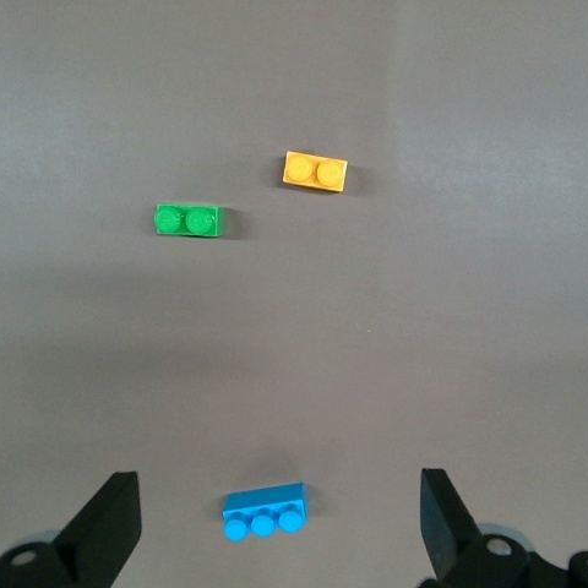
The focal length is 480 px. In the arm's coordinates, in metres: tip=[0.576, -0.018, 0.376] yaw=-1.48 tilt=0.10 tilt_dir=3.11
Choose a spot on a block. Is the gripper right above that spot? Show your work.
Block: pixel (306, 170)
Spot straight below the gripper: (307, 292)
Error right in the picture ≈ 0.003 m
Error up in the picture ≈ 0.130 m
Picture right, in the arm's axes = (cos(yaw), sin(yaw)) = (cos(-1.48), sin(-1.48)) = (0.091, -0.996)
Picture up, in the arm's axes = (-sin(yaw), cos(yaw)) = (0.996, 0.091)
Move = error right × picture right + error up × picture up = 0.003 × (0.091, -0.996) + 0.130 × (0.996, 0.091) = (0.130, 0.009) m
Target = tip + move = (0.576, -0.018) + (0.130, 0.009) = (0.706, -0.009) m
Length of the move = √(0.130² + 0.009²) = 0.130 m
Lined up (within 0.02 m)? 0.130 ≥ 0.02, so no
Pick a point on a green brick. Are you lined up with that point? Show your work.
Green brick: pixel (174, 219)
Spot straight below the gripper: (307, 292)
Error right in the picture ≈ -0.132 m
Error up in the picture ≈ 0.085 m
Picture right, in the arm's axes = (cos(yaw), sin(yaw)) = (cos(-1.48), sin(-1.48)) = (0.091, -0.996)
Picture up, in the arm's axes = (-sin(yaw), cos(yaw)) = (0.996, 0.091)
Move = error right × picture right + error up × picture up = -0.132 × (0.091, -0.996) + 0.085 × (0.996, 0.091) = (0.073, 0.139) m
Target = tip + move = (0.576, -0.018) + (0.073, 0.139) = (0.649, 0.121) m
Length of the move = √(0.073² + 0.139²) = 0.157 m
Lined up (within 0.02 m)? 0.157 ≥ 0.02, so no
